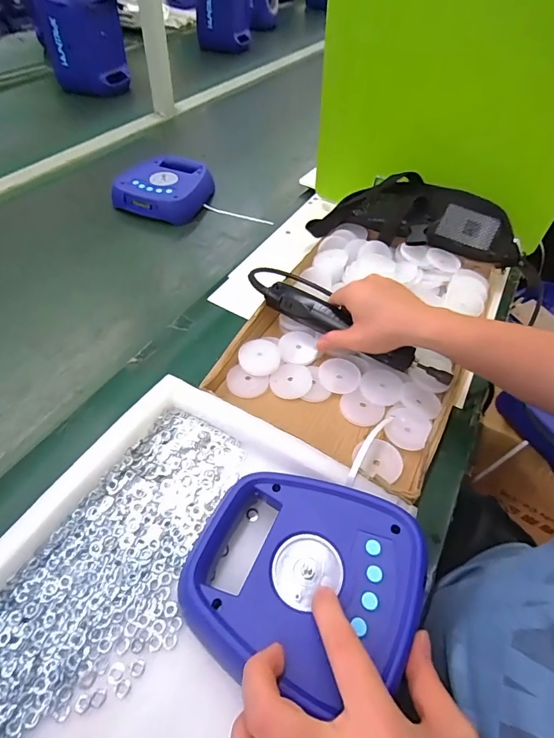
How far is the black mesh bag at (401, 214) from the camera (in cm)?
61.5
